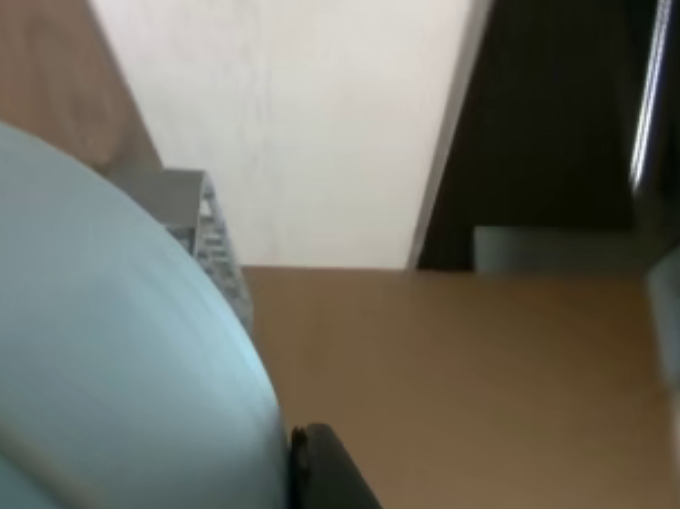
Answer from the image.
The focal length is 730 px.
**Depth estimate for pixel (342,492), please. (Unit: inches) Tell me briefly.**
Relative to the camera, pixel (342,492) sits at a depth of 2.9 inches.

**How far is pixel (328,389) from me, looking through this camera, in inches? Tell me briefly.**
From the lens, pixel (328,389) is about 47.8 inches away.

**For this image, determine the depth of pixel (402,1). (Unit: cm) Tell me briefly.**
From where the picture was taken, pixel (402,1) is about 66.4 centimeters away.

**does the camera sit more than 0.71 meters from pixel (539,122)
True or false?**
True

